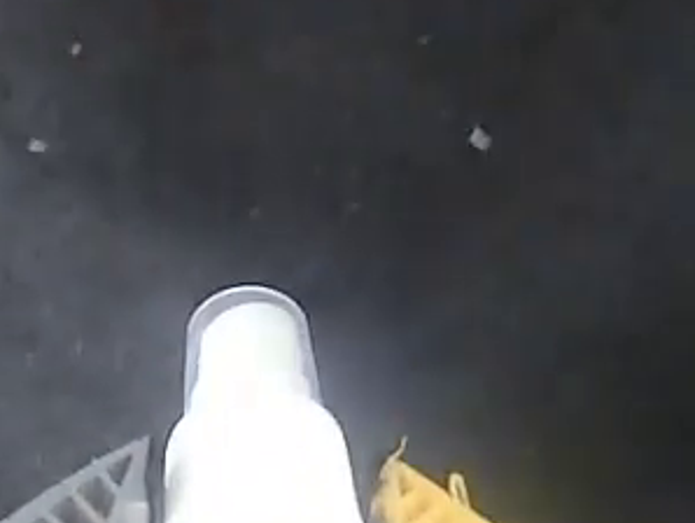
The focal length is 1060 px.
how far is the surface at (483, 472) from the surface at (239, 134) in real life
2.6 inches.
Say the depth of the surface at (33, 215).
5.9 inches.
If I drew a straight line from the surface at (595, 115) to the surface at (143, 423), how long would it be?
3.2 inches.
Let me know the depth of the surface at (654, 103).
5.9 inches.
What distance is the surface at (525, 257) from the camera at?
6.2 inches.
